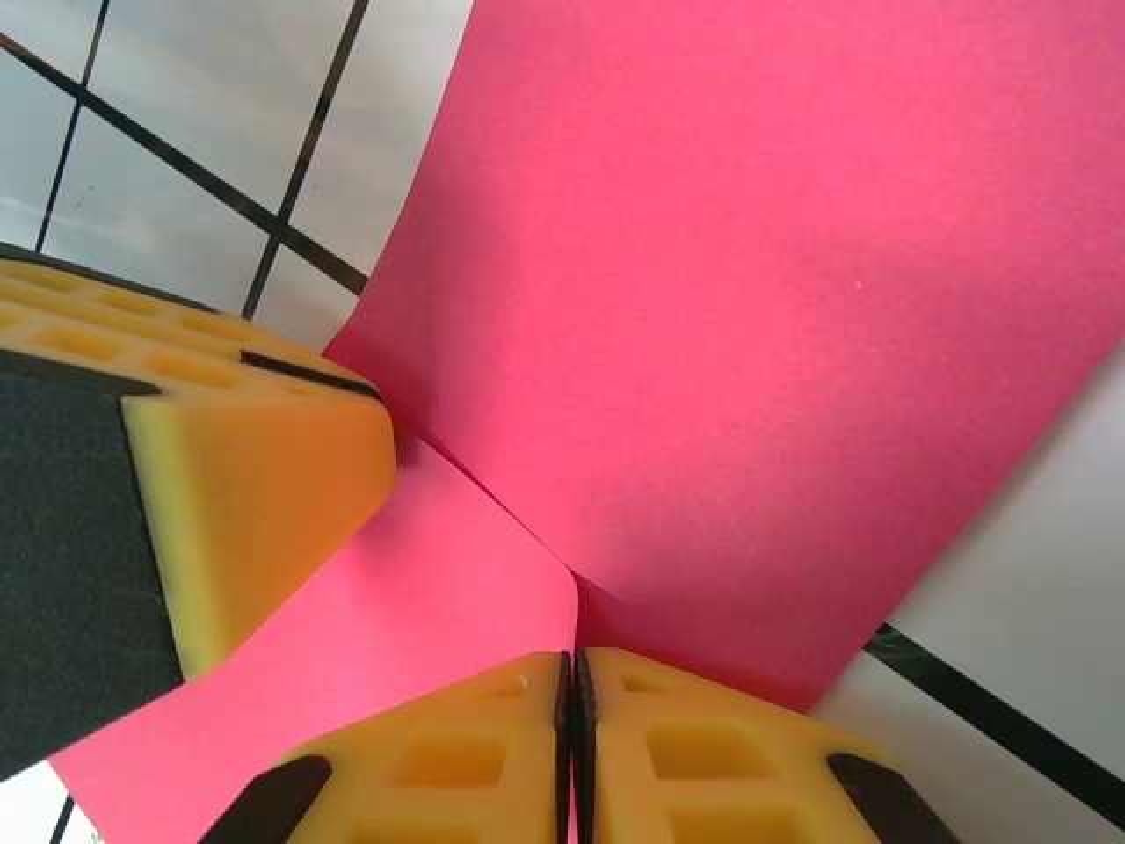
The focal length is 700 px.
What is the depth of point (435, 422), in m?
0.112
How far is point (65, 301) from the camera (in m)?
0.094
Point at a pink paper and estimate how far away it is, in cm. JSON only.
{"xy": [744, 282], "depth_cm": 8.6}
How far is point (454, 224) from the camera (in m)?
0.111
